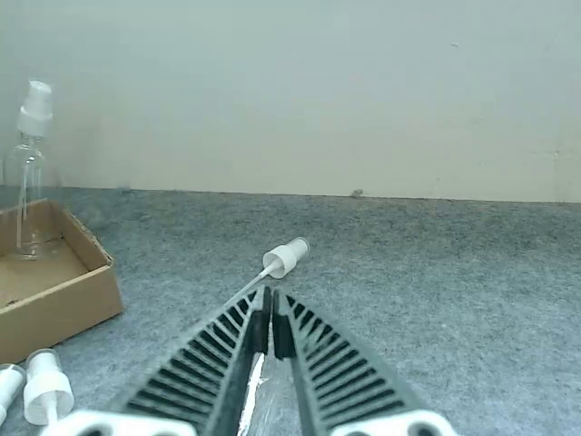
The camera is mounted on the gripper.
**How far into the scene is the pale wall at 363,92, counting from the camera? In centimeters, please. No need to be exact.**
39 cm

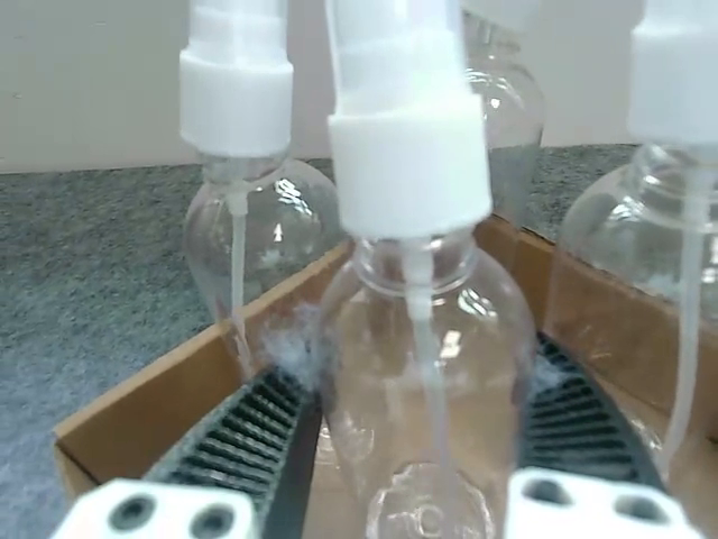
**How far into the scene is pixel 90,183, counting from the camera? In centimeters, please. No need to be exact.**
34 cm

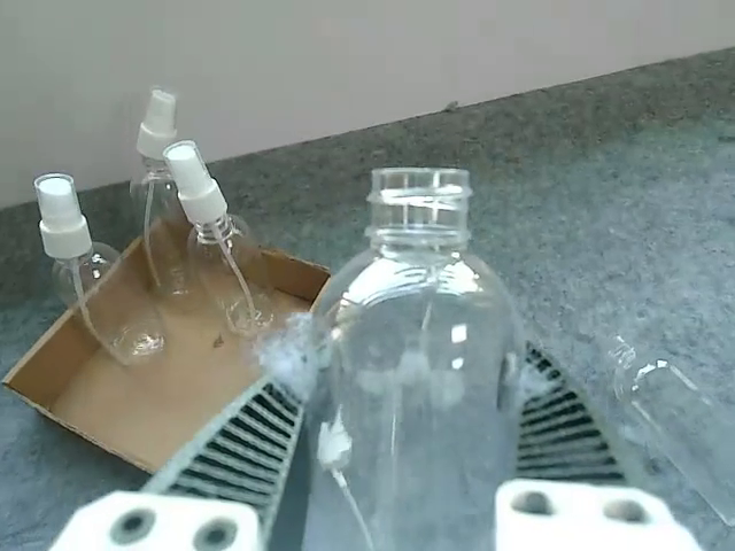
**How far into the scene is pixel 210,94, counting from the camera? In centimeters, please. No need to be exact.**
44 cm

